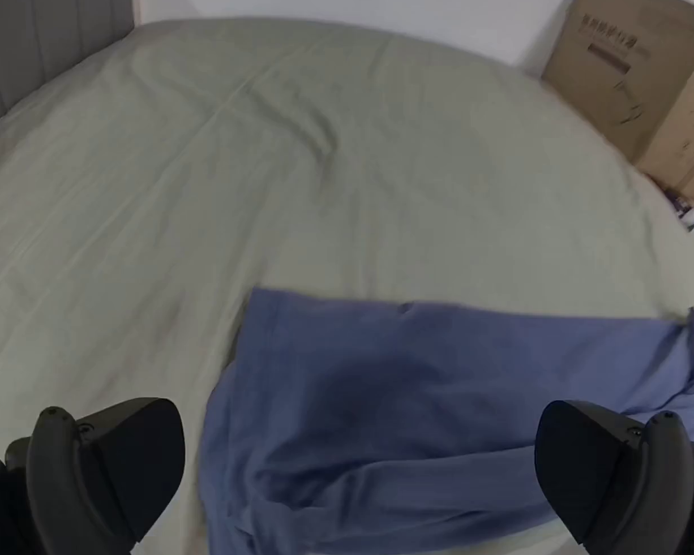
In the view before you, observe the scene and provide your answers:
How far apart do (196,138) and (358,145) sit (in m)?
0.193

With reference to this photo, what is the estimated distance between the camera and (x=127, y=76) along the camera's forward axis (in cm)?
42.5

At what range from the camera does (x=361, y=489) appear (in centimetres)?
15.8

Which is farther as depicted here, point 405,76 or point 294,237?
point 405,76

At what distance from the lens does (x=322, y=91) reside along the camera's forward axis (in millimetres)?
439

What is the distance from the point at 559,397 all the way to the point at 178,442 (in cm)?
24.9

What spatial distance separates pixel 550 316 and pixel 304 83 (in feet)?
1.561

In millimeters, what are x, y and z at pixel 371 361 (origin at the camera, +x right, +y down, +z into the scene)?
(15, 54, 203)

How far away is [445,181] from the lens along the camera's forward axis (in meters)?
0.346

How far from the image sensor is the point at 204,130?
33.8cm

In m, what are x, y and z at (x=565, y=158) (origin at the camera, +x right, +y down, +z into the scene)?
(0.397, -0.209, 0.467)

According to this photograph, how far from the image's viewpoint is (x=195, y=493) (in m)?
0.146

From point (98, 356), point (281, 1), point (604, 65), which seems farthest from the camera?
point (281, 1)

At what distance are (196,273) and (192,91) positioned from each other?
0.345 metres

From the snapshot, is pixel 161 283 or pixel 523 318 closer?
pixel 161 283

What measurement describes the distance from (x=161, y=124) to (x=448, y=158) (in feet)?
1.231

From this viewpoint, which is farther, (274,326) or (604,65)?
(604,65)

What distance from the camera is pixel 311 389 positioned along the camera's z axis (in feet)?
0.613

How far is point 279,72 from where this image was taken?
0.473m

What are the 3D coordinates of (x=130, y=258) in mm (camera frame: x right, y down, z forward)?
(-176, -11, 225)

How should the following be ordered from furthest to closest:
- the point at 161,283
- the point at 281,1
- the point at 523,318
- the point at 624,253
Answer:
the point at 281,1
the point at 624,253
the point at 523,318
the point at 161,283

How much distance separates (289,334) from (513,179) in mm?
354

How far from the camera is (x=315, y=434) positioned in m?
0.172
